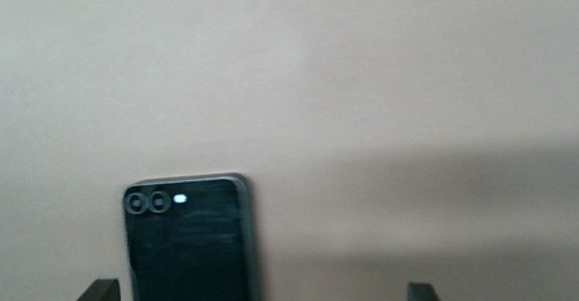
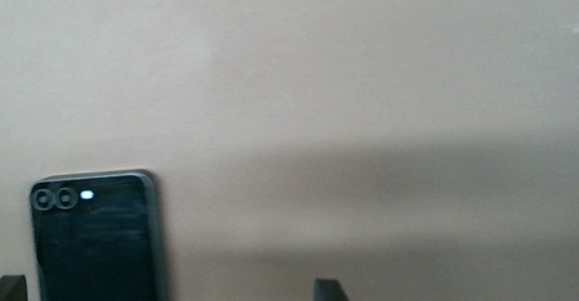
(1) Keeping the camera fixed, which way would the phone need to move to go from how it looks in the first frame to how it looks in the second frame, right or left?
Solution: left
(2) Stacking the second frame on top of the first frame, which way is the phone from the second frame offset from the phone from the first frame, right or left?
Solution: left
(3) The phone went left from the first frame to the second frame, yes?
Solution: yes
